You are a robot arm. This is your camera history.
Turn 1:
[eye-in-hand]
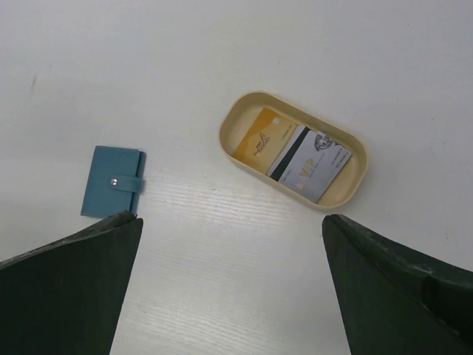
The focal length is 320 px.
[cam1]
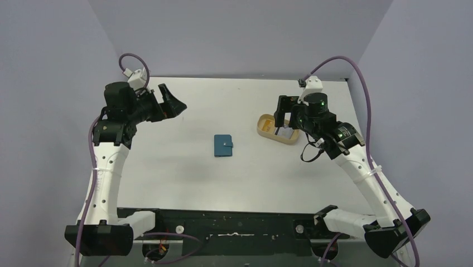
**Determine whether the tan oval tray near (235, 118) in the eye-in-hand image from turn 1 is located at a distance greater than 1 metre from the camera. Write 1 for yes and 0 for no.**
0

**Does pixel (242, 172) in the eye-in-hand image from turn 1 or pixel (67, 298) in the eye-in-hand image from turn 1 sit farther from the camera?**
pixel (242, 172) in the eye-in-hand image from turn 1

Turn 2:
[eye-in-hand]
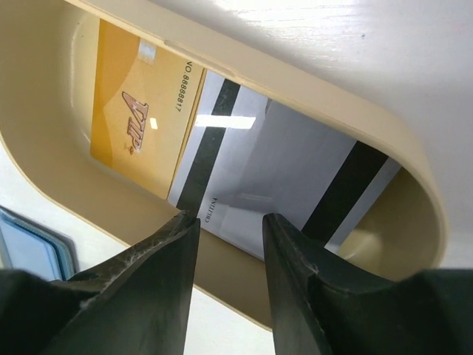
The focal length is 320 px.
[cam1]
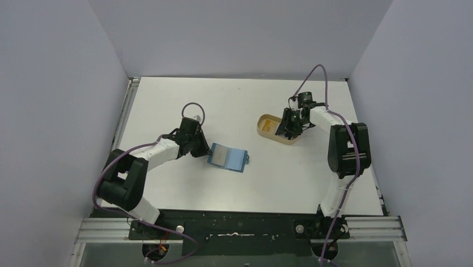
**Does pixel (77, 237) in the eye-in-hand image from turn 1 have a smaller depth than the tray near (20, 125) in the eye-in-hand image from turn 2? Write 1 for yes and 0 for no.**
1

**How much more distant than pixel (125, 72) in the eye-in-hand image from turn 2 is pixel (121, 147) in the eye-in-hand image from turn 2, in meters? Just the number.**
0.024

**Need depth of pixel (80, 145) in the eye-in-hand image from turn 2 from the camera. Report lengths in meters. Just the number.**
0.183

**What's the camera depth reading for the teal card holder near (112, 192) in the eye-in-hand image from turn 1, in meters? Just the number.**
0.455

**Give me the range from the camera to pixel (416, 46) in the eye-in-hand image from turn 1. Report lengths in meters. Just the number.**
0.447

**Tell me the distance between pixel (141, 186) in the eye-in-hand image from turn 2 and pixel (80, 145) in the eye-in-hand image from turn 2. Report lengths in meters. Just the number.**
0.043

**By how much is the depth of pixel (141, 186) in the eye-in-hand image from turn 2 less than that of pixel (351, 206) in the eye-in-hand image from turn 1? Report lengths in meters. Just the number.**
0.235

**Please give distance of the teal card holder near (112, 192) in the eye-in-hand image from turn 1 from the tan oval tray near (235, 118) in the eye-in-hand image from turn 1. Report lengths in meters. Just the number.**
0.204

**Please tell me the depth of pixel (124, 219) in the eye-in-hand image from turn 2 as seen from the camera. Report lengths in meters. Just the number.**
0.165

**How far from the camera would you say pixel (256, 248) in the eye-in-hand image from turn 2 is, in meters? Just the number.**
0.167

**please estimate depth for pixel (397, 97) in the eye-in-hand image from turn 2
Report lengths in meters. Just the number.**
0.122

